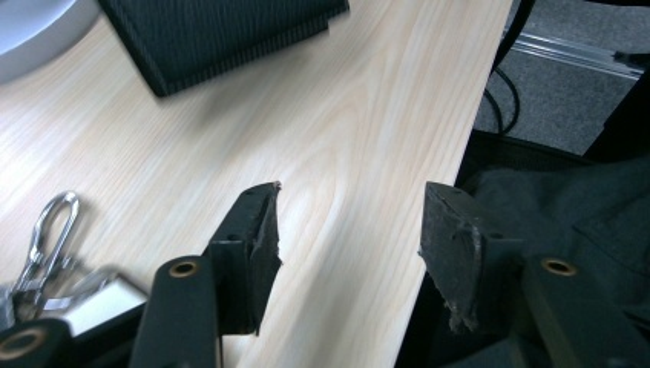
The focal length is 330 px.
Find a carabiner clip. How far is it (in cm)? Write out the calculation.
Position in the image: (51, 262)
Endpoints: (34, 290), (69, 192)
Apparent size = sqrt((69 - 34)^2 + (290 - 192)^2) = 104 px
Physical size: about 5.0 cm
Depth = focal length * physical size / apparent size = 330 * 5.0 / 104 = 15.9 cm
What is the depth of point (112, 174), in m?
0.174
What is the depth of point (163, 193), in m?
0.168
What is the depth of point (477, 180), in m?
0.257
